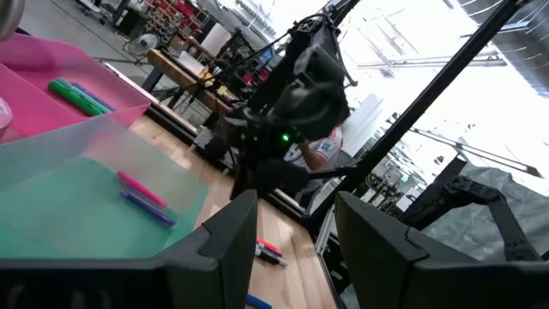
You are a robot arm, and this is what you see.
Input: For the next grasp on the purple marker at x=151, y=209, shift left or shift right?
Output: To reach the purple marker at x=151, y=209, the hand has to go left.
Input: Please tell me if, in the camera image, the end effector must shift up or down to be aimed at the purple marker at x=151, y=209.
Output: From the wrist cam's viewpoint, getting the tool on the purple marker at x=151, y=209 means going down.
Input: Teleop check — nudging the hand 60 centimeters forward, would it still be short of the purple marker at x=151, y=209?
Output: no
